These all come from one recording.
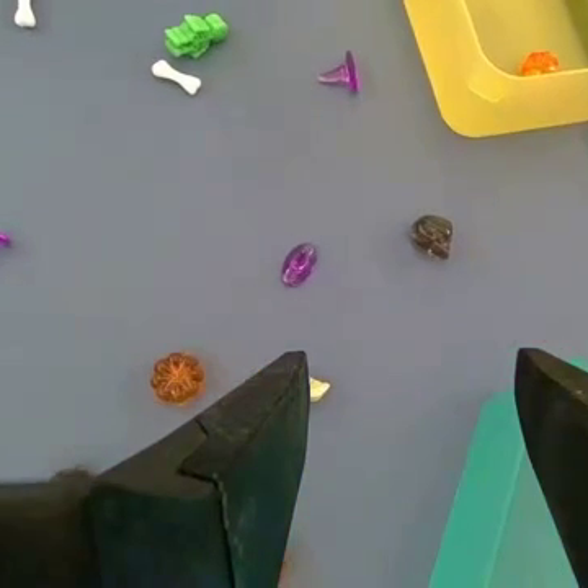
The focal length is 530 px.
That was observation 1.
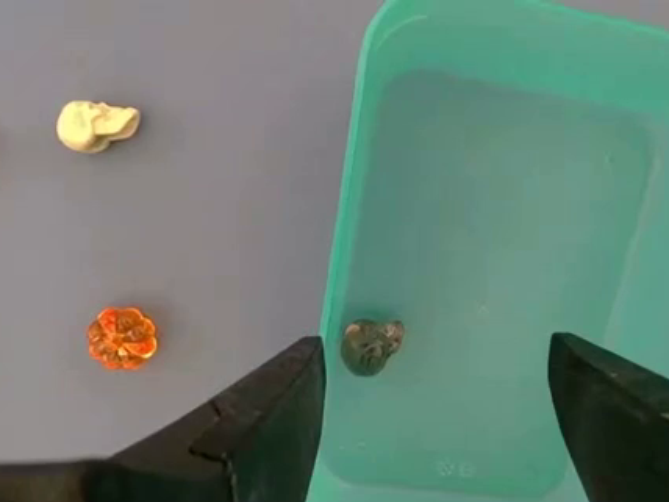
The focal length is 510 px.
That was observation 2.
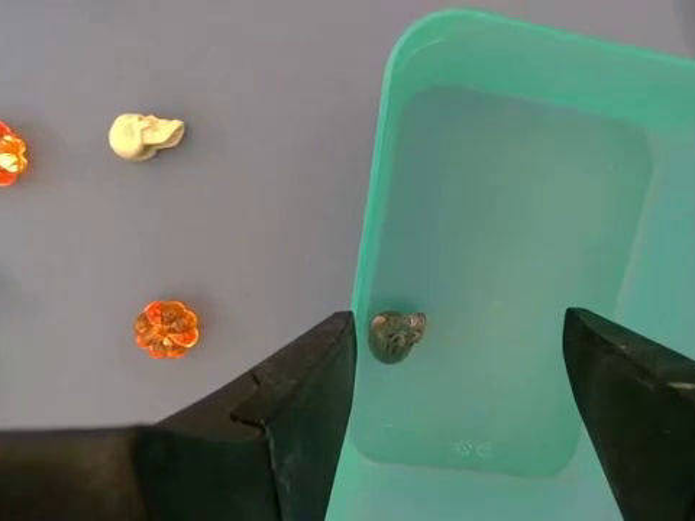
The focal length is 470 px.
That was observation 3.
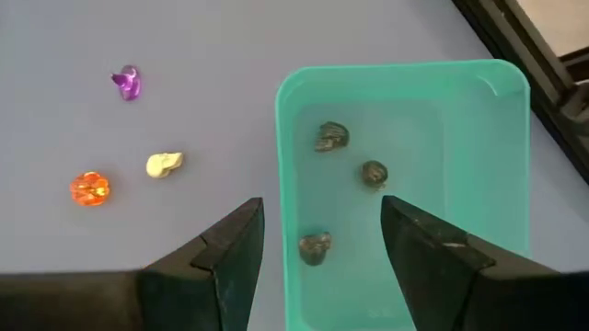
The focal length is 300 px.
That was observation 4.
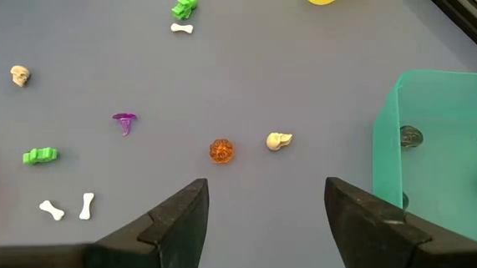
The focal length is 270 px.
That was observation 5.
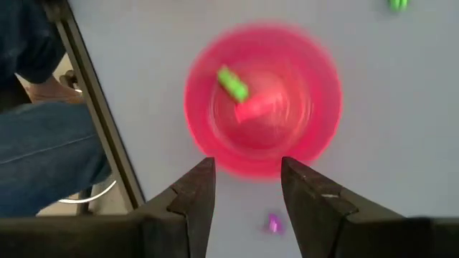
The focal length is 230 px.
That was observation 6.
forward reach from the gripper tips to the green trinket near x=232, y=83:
10.8 centimetres.
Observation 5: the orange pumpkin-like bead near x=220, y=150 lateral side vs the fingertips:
Left.
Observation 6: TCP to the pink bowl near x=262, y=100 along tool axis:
11.5 centimetres.
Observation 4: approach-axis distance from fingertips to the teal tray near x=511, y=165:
4.9 centimetres.
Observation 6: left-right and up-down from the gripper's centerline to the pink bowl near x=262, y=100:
Right by 2.0 centimetres / up by 0.3 centimetres.
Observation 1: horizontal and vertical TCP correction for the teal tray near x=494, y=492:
Right by 4.4 centimetres / down by 9.5 centimetres.
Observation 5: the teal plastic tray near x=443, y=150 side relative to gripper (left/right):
Right.
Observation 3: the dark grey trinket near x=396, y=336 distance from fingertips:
8.9 centimetres.
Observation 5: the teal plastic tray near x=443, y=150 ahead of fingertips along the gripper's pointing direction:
13.5 centimetres.
